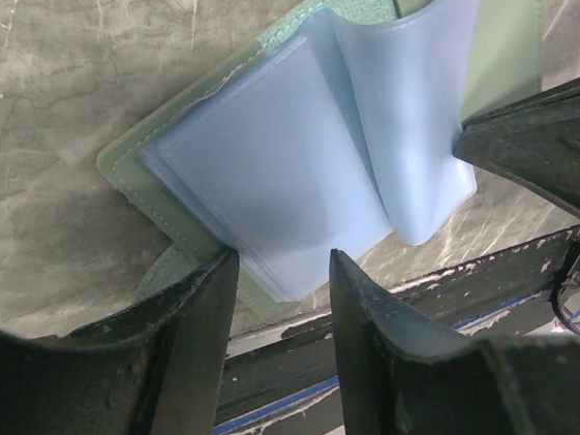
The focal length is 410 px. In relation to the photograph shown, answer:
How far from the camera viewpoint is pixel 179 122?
11.6cm

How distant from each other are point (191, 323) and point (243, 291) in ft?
0.27

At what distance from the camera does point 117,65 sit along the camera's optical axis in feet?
0.34

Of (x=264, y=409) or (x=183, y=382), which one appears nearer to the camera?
(x=183, y=382)

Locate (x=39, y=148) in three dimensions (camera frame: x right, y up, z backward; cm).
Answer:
(-6.6, 1.8, -10.6)

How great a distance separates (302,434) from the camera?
0.830 feet

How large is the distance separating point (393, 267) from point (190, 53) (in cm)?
15.3

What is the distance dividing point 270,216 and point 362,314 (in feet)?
0.21

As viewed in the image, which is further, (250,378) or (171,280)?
(250,378)

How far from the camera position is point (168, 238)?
140 mm

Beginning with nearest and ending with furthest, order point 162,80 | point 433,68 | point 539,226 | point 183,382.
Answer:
point 183,382 → point 162,80 → point 433,68 → point 539,226

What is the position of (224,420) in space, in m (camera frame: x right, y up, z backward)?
(-0.033, -0.104, -0.209)

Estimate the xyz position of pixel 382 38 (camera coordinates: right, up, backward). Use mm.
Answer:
(28, 54, -120)

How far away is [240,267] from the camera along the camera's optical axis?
0.510 feet

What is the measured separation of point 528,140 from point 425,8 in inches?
2.26

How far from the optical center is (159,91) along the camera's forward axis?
4.45 inches

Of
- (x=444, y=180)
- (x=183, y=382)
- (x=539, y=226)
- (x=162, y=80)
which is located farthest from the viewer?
(x=539, y=226)

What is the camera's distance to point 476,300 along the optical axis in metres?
0.29

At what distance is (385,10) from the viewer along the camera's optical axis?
131mm

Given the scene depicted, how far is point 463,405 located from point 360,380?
0.126 feet

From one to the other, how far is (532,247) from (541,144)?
192 millimetres

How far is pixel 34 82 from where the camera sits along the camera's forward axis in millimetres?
98

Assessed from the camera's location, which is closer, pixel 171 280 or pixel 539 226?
pixel 171 280
